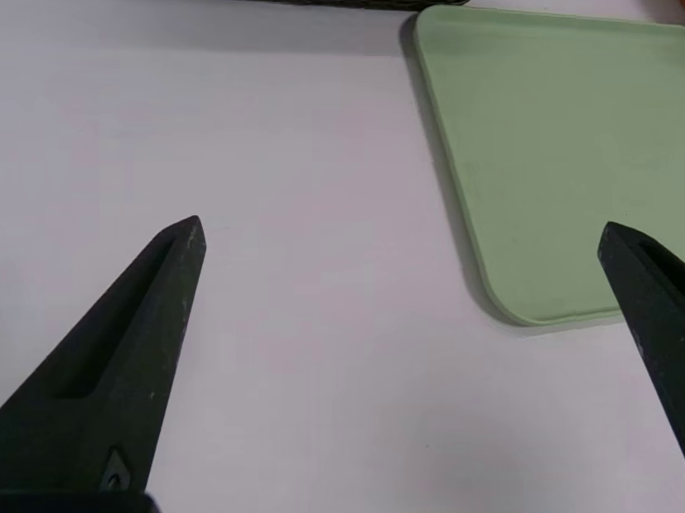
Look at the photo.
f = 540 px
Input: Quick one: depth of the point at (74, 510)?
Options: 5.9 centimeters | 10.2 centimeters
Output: 5.9 centimeters
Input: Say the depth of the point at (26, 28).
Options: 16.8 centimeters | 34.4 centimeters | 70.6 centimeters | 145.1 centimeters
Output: 34.4 centimeters
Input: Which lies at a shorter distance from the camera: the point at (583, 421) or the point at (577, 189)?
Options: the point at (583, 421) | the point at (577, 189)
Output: the point at (583, 421)
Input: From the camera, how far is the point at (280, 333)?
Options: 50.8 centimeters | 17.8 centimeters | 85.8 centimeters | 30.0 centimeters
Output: 30.0 centimeters
